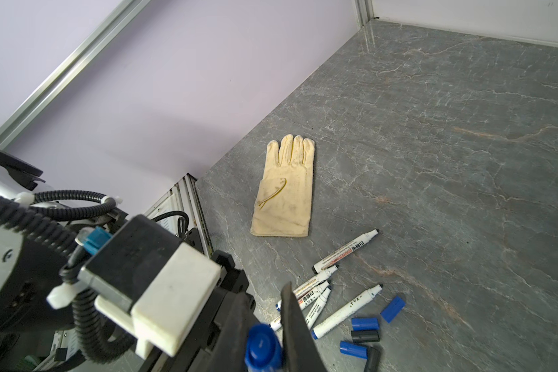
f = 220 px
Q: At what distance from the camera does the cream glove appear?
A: Approximately 487 millimetres.
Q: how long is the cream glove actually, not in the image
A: Approximately 237 millimetres.
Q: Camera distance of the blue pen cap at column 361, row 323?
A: Approximately 309 millimetres.
